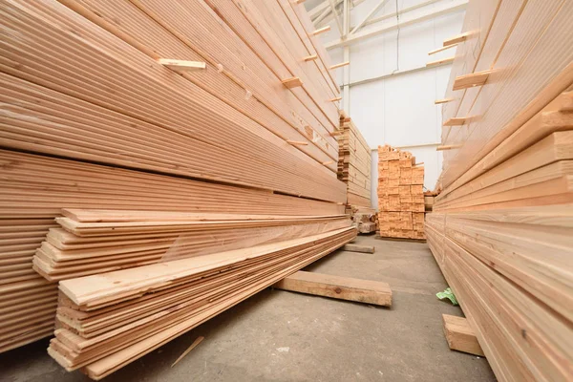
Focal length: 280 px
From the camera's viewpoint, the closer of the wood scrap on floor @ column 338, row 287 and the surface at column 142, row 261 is the surface at column 142, row 261.
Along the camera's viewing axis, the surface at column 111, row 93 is 0.783 meters out.
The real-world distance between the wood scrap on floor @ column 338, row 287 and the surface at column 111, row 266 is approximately 0.859 meters.
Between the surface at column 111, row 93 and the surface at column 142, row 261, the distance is 0.480 meters.
